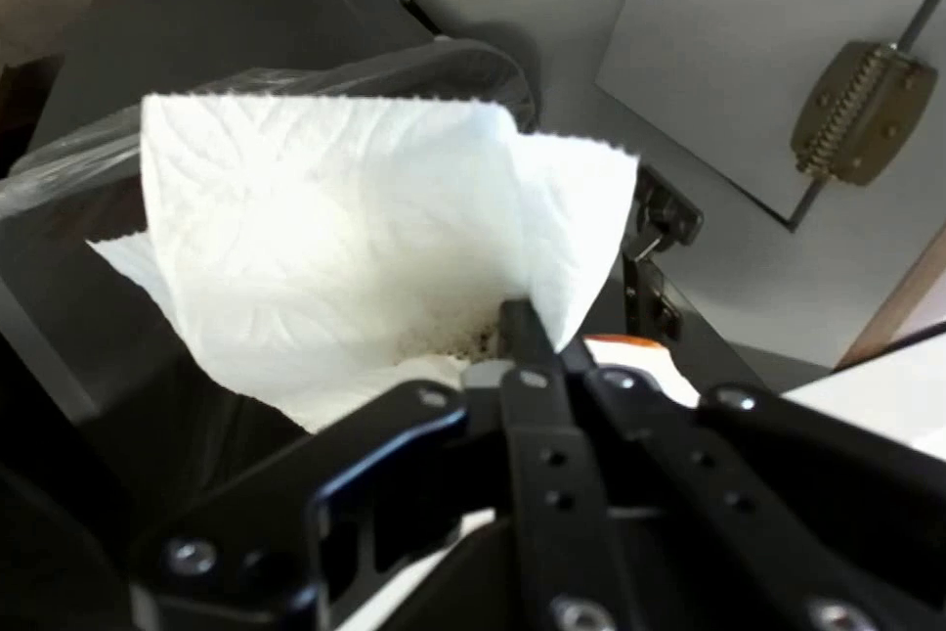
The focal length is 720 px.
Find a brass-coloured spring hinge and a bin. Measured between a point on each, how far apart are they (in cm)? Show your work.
Brass-coloured spring hinge: at (862, 112), depth ≈ 27.7 cm
Bin: at (31, 337), depth ≈ 50.1 cm
Difference in the image plane ≈ 44.8 cm
Depth difference = 50.1 - 27.7 = 22.4 cm
Straight-line distance = √(difference in the image plane² + depth difference²) = √(44.8² + 22.4²) = 50.1 cm
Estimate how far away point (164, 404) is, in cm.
63.4
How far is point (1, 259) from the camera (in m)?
0.47
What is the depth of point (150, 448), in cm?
62.1
